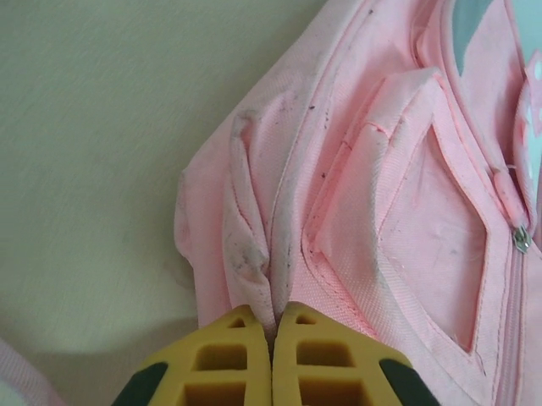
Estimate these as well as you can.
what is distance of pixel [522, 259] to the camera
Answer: Roughly 22 cm.
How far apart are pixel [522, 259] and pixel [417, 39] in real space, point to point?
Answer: The distance is about 16 cm.
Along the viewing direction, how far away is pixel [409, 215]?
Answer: Around 19 cm.
